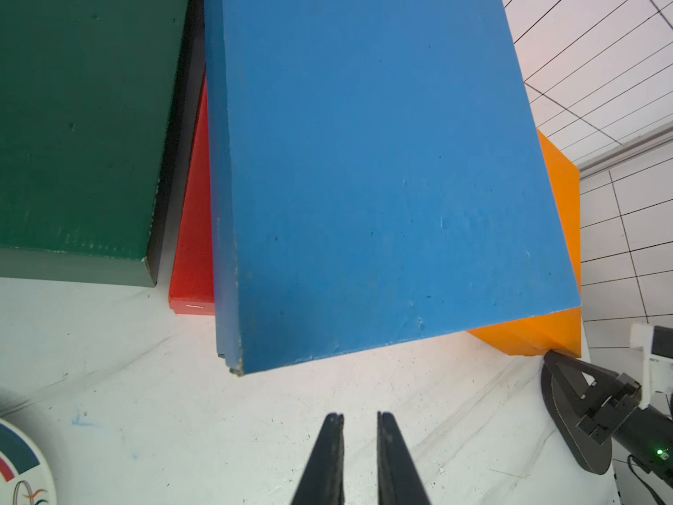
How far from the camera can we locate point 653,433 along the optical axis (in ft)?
1.043

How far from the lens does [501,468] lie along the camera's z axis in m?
0.463

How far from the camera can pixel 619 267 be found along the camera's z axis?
2.181 feet

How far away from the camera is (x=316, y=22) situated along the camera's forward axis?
0.162 metres

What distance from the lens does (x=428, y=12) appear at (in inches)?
8.47

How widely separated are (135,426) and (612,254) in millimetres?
925

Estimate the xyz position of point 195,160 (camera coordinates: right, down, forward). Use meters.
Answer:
(-0.108, -0.067, 0.239)

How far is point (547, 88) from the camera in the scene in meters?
0.519

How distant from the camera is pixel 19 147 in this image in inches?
7.51

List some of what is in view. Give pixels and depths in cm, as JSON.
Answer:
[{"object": "green box", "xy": [33, 123], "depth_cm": 19.6}]

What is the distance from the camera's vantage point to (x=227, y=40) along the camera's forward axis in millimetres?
136

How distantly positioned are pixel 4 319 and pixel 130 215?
0.157 meters

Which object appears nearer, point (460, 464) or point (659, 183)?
point (460, 464)

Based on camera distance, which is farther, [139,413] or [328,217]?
[139,413]

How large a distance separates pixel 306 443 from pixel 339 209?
29.6 centimetres

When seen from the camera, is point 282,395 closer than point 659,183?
Yes

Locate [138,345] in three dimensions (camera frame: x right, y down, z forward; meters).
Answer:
(-0.186, 0.082, 0.292)

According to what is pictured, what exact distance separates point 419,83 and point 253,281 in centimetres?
15.9
